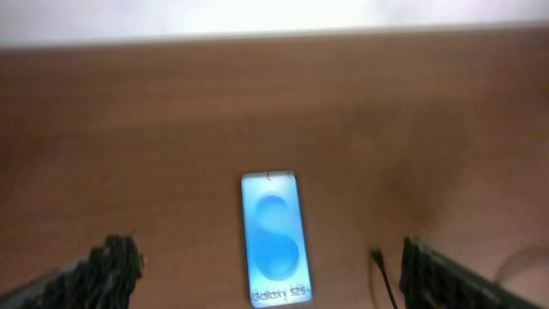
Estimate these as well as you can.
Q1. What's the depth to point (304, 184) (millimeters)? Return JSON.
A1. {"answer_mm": 384}

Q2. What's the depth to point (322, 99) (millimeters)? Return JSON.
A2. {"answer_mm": 437}

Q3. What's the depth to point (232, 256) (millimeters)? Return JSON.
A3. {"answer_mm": 341}

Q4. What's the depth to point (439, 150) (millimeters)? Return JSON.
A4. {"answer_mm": 431}

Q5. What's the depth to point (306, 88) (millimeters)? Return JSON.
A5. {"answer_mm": 440}

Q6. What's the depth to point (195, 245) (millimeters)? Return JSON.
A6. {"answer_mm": 340}

